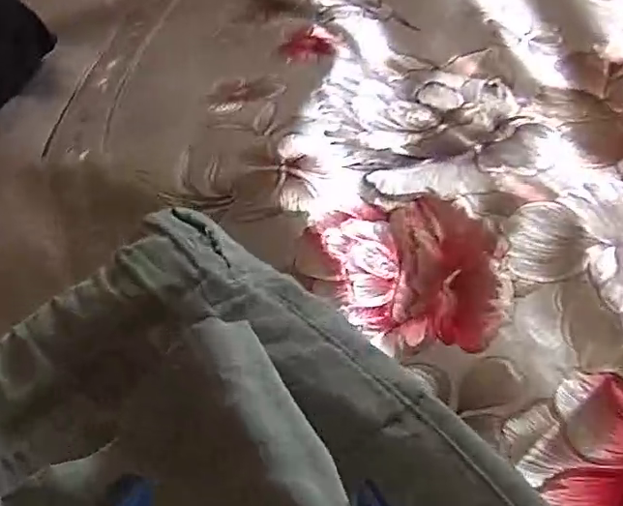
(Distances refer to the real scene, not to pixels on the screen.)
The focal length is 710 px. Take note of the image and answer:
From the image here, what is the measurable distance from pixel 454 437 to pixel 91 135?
0.230 m

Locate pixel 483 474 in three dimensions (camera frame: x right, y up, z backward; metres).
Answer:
(0.041, -0.051, -0.160)

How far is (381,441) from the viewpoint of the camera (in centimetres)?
17.3

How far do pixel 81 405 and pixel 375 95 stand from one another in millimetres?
188

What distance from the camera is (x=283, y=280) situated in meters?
0.222

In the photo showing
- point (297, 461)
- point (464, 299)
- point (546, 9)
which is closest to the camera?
point (297, 461)

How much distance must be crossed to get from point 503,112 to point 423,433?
182mm

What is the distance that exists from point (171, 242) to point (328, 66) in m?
0.143

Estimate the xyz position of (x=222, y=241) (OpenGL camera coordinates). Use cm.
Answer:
(-2.8, 0.4, -23.1)

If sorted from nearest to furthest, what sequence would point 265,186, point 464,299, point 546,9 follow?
point 464,299
point 265,186
point 546,9

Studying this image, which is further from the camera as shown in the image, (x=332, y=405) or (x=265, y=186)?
(x=265, y=186)

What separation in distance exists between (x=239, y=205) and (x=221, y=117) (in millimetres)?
63

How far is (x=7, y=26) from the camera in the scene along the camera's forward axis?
37.0cm

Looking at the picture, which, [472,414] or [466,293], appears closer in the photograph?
[472,414]

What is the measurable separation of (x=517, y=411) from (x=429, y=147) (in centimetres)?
12.6

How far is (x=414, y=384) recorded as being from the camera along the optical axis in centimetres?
18.3

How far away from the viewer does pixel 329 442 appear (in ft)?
0.577

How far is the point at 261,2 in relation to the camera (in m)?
0.383

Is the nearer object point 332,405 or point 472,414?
point 332,405

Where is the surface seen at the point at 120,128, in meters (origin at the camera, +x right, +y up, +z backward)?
(-0.088, 0.059, -0.325)

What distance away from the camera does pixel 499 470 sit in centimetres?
16.0

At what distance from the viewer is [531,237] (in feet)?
0.837

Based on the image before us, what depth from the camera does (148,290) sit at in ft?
0.714
